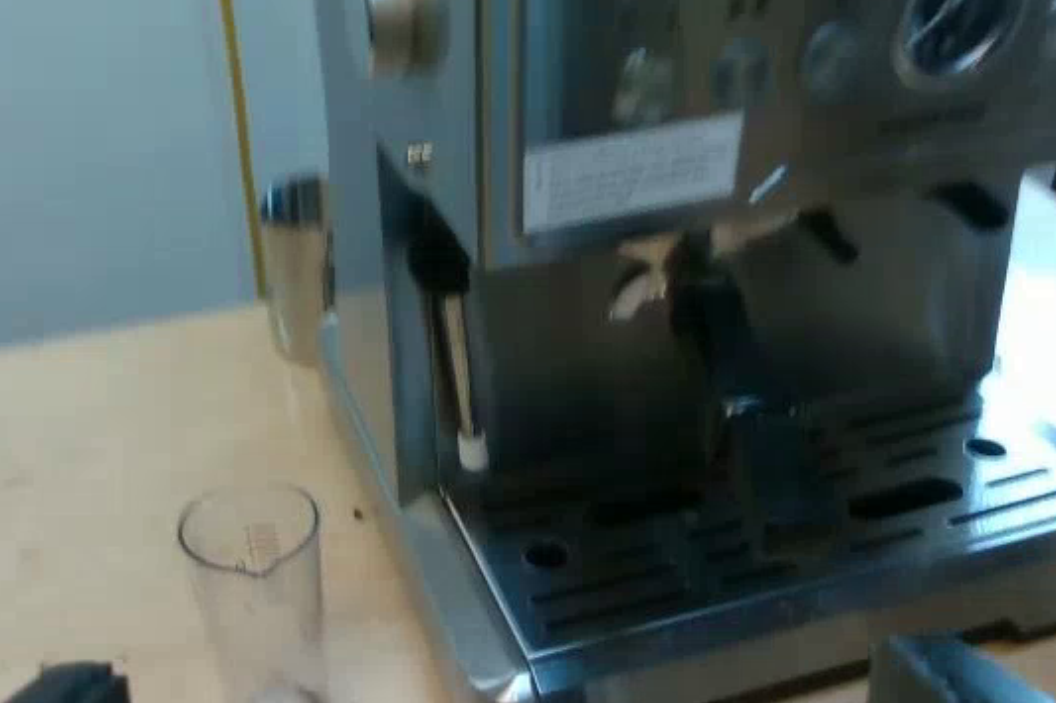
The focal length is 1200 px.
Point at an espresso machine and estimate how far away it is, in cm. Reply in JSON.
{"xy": [664, 496], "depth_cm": 54.0}
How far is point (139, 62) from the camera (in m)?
1.01
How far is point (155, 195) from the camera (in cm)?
107.8
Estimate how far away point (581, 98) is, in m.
0.34
